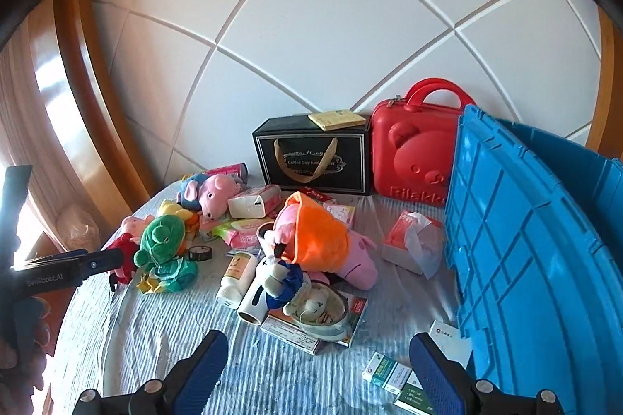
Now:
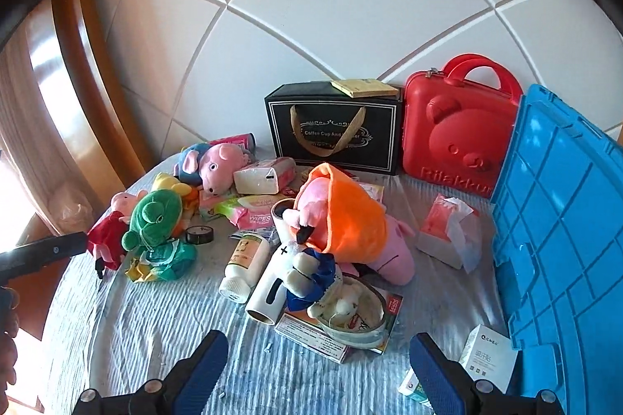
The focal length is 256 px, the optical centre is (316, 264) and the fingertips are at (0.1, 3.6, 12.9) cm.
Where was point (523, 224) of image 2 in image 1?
[462, 229]
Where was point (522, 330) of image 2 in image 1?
[466, 320]
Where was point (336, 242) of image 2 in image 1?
[302, 255]
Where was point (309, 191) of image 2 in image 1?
[283, 216]
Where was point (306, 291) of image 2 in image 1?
[279, 292]
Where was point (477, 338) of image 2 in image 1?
[432, 332]
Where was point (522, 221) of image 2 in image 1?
[462, 227]
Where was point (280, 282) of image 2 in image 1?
[262, 288]
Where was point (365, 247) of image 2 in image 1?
[328, 258]
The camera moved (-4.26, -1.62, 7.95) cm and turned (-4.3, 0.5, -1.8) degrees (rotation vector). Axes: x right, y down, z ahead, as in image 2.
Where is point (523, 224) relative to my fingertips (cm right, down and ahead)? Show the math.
In image 1: (462, 229)
Lens distortion: too large to triangulate
Depth by eye ≈ 22.0 cm
Right of the camera ≈ 23.9 cm
Down from the camera ≈ -4.6 cm
Offset = (right, down, depth) - fingertips = (23.9, -4.6, 22.0) - (0.1, 3.6, 12.9) = (23.8, -8.2, 9.1) cm
If I closed now, would that point be between the fingertips? no
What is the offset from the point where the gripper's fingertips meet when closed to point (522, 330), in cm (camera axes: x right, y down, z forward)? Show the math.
In image 1: (466, 320)
Lens distortion: too large to triangulate
Depth by eye ≈ 21.3 cm
Right of the camera ≈ 23.4 cm
Down from the camera ≈ 7.5 cm
Offset = (right, down, depth) - fingertips = (23.4, 7.5, 21.3) - (0.1, 3.6, 12.9) = (23.3, 3.9, 8.4) cm
If I closed now, would that point be between the fingertips? no
